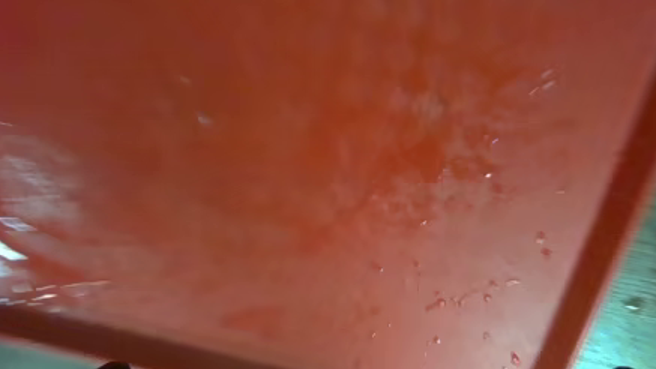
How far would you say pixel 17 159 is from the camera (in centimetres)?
27.8

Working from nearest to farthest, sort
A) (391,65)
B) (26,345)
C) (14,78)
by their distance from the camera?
(391,65) < (14,78) < (26,345)

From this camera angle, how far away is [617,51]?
220mm

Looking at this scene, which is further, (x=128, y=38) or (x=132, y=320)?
(x=132, y=320)

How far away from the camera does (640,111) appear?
0.22 metres

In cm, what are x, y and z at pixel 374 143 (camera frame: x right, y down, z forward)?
(2.4, -2.1, 24.7)

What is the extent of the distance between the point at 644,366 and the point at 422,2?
0.23m

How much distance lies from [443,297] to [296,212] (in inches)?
3.66

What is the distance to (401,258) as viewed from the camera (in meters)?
0.26

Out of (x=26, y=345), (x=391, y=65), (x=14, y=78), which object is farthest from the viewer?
(x=26, y=345)

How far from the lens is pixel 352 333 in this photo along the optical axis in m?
0.28

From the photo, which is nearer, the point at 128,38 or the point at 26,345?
the point at 128,38

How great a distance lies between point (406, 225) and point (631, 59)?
13.4 cm

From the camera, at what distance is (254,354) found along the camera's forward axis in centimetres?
28.9

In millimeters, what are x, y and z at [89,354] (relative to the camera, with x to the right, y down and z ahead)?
(-140, 100, 292)

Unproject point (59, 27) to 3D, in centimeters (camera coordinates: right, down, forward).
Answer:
(-13.3, -7.8, 25.7)

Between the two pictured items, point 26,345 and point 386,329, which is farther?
point 26,345

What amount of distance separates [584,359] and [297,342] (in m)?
0.16

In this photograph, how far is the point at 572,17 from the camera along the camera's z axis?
0.22 m

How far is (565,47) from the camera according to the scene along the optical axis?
22.3 cm

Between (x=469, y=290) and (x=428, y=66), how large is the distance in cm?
12.0

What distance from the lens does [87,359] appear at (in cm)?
29.2

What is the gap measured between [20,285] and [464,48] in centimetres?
28.3
